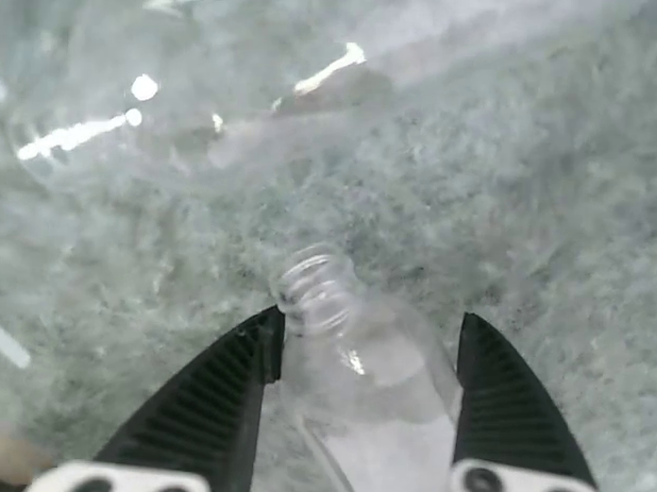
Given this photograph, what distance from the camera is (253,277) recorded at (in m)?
0.130

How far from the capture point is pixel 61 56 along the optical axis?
0.351ft

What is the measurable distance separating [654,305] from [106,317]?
15.8cm

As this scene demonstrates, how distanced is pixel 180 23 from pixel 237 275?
0.062 meters

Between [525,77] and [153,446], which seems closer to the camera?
[153,446]

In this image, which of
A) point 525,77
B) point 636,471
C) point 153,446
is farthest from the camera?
point 636,471

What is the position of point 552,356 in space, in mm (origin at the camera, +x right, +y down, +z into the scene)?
(69, 34, 149)

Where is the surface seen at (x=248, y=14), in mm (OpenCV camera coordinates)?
(-17, -50, 105)

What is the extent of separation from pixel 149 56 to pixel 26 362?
0.092 m

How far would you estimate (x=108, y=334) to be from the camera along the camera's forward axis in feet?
0.440

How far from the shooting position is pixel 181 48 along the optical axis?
0.107m

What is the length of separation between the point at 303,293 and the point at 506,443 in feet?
0.196

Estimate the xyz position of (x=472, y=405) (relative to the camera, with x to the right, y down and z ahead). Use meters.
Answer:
(0.028, 0.031, 0.095)

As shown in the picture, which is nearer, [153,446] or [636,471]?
[153,446]

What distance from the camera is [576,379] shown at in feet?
0.503

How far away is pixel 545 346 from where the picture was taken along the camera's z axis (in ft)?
0.483

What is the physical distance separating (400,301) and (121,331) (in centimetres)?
7.7

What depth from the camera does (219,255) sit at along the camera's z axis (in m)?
0.127

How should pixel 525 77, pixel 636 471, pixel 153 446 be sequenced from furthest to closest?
pixel 636 471 > pixel 525 77 > pixel 153 446

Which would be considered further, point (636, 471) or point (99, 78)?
point (636, 471)

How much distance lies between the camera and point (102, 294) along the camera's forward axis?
0.425 ft

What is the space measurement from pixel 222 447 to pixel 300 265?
5.3 centimetres

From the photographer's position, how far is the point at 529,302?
14.0 cm
